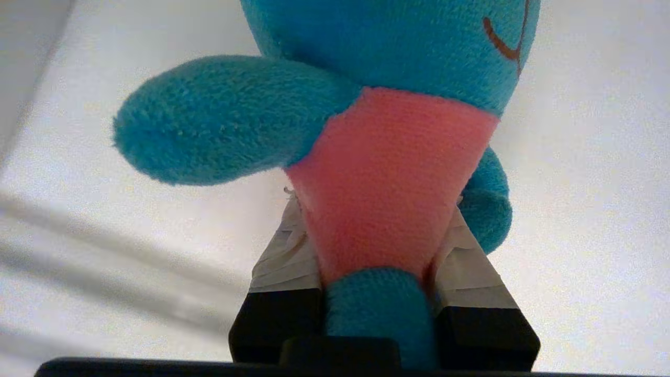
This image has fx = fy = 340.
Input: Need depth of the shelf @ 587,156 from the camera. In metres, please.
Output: It's 0.200 metres away.
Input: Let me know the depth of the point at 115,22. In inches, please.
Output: About 6.2 inches.
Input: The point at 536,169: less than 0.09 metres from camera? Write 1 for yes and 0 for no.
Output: 0
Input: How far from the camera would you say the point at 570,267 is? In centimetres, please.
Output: I'd estimate 20.5 centimetres.
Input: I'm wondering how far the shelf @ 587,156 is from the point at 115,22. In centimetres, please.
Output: 26.3 centimetres
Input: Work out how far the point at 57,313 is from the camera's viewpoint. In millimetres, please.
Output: I'd say 172 millimetres.
